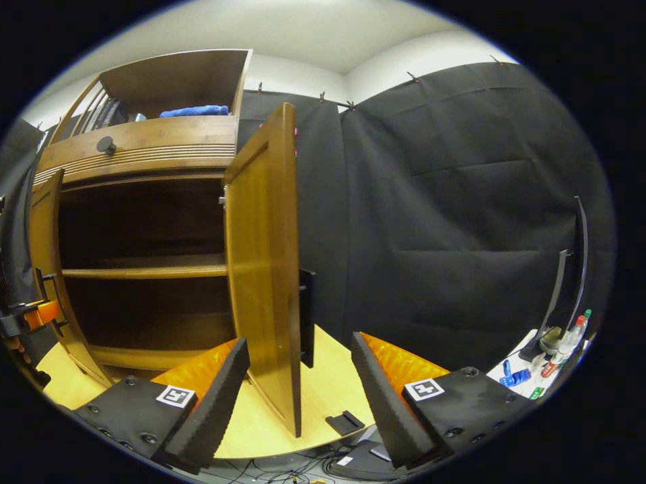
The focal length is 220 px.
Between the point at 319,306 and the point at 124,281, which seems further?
the point at 319,306

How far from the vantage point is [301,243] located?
114.6 cm

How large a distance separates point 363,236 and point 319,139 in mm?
714

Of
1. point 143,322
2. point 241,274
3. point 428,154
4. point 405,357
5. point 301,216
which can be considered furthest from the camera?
point 301,216

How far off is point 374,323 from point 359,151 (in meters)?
1.12

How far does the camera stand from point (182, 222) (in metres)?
0.73

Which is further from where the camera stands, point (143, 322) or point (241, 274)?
point (143, 322)

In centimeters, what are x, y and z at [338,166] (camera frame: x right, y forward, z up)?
(10.2, 122.9, 51.7)

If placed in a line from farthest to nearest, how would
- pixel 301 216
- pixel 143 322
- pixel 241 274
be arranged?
1. pixel 301 216
2. pixel 143 322
3. pixel 241 274

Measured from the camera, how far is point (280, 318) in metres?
0.20

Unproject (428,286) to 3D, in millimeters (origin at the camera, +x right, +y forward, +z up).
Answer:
(453, 823, -209)

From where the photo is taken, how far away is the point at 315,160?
1.17 meters

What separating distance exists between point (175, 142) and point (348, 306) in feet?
3.98

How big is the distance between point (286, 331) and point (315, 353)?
592 millimetres

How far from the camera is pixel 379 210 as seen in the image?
3.542 feet

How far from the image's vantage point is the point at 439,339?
0.73m

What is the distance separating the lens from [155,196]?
2.170ft

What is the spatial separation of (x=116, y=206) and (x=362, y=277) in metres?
1.27

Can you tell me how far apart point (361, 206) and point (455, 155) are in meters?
0.62

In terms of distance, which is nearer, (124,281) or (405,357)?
(405,357)

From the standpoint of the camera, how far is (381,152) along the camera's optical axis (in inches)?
41.61

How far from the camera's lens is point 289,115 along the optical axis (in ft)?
0.55

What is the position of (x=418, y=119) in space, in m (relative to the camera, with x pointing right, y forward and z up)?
(0.493, 0.826, 0.677)
